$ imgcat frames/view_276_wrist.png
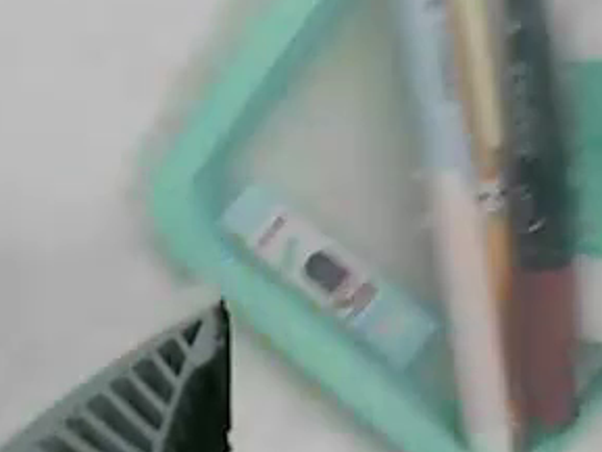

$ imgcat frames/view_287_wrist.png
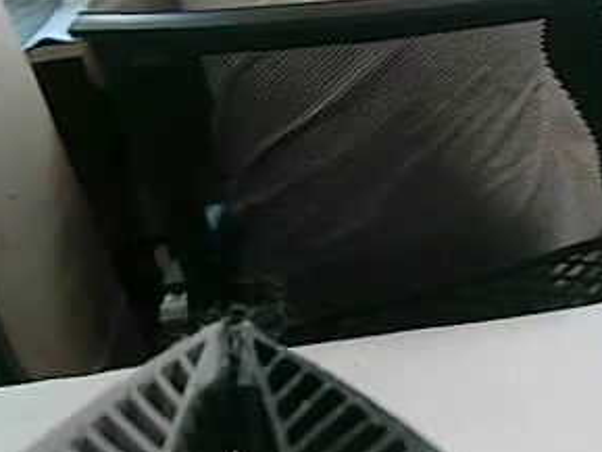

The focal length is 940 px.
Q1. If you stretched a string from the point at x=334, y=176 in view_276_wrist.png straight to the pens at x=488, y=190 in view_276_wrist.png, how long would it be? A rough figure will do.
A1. 4 cm

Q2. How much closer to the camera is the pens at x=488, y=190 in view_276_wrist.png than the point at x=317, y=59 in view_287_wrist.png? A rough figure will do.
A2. 49 cm

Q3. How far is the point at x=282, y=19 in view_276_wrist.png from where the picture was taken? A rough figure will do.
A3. 24 cm

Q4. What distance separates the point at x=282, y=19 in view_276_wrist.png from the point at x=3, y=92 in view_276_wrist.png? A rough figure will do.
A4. 8 cm

